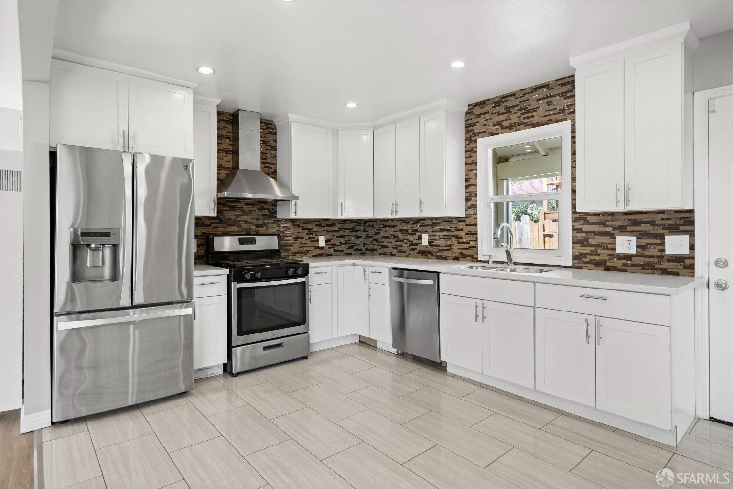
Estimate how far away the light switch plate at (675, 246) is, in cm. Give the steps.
Edge pixels: (664, 244), (689, 244)
Actual span ≈ 16.4 cm
Span in pixels = 689 - 664 = 25 px
Focal length ≈ 420 px
Depth = focal length * actual span / span in pixels = 420 * 16.4 / 25 = 275.5 cm
